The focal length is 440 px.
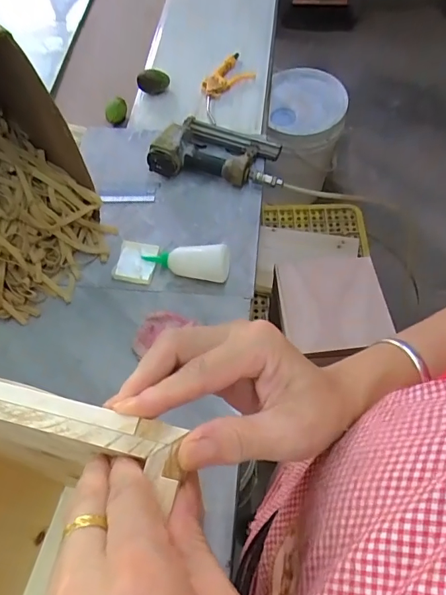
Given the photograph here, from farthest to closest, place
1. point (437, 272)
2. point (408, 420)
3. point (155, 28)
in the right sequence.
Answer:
point (437, 272) → point (155, 28) → point (408, 420)

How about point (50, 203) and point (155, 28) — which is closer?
point (50, 203)

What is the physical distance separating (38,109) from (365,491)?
25.71 inches

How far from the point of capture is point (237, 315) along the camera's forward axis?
0.77m

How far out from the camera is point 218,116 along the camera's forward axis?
972mm

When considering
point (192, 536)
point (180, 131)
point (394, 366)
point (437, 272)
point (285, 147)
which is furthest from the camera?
point (437, 272)

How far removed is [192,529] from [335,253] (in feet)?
3.70

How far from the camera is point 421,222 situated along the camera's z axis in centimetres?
161.6

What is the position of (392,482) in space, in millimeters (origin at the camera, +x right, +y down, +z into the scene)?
(77, 84, 201)

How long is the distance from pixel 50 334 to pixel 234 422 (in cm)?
60.0

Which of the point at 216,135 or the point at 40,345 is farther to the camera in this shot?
the point at 216,135

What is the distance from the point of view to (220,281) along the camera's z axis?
75.8 centimetres

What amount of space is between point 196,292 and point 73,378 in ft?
0.81

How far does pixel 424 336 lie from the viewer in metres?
0.33

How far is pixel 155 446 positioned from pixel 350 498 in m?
0.10

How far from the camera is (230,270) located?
787mm

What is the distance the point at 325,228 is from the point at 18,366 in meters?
0.92

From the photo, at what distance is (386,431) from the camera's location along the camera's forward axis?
22.8 cm

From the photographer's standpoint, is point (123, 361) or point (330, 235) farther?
point (330, 235)

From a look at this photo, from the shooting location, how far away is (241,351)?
0.780ft

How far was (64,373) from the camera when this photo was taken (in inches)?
28.62

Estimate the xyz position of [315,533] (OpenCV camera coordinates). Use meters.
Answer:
(0.046, 0.118, 0.222)

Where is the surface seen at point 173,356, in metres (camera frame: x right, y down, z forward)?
(-0.028, 0.032, 0.244)
